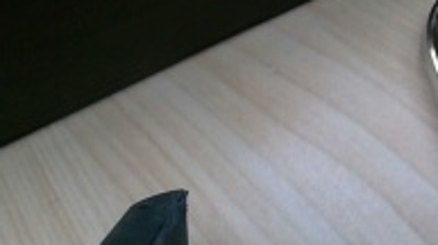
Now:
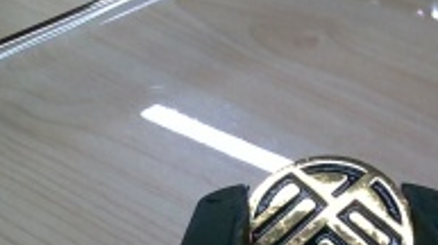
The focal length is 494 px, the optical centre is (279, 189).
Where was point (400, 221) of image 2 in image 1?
moved
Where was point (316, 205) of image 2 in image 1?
out of view
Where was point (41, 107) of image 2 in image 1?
out of view
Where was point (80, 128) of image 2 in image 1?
out of view
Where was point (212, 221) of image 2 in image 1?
on the gripper
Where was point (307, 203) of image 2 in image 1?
out of view
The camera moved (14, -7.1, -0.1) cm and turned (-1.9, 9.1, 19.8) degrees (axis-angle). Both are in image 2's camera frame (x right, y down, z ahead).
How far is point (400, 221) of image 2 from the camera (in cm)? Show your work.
Match in image 1: it moved, so can't triangulate
Estimated depth ≈ 9.1 cm
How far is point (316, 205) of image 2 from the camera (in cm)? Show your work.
Match in image 1: out of view, so can't triangulate
Estimated depth ≈ 9.5 cm
